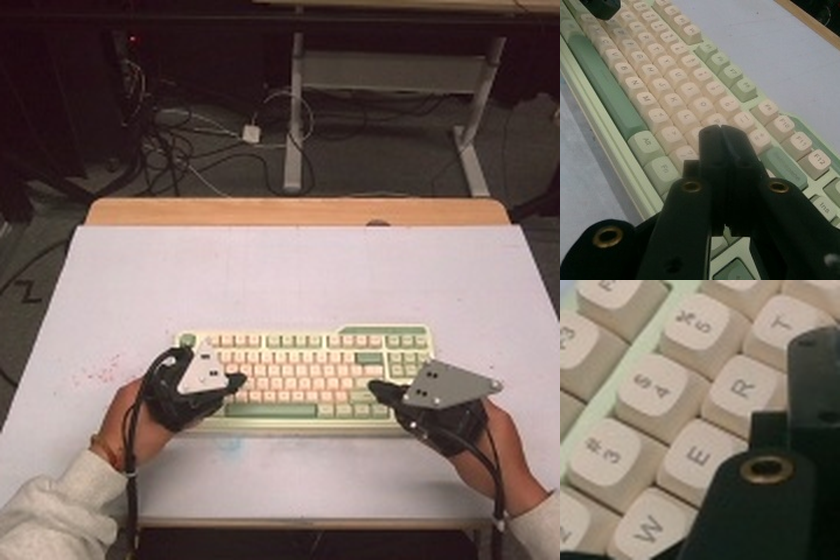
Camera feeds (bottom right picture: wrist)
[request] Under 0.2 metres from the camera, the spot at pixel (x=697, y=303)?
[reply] Yes.
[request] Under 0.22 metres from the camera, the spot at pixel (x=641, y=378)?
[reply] Yes.
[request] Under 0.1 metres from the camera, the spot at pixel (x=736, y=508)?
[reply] Yes.
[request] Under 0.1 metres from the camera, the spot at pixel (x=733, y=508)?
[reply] Yes.
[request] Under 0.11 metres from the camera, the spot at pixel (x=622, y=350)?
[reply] No.
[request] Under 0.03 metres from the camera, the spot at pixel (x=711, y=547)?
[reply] No.
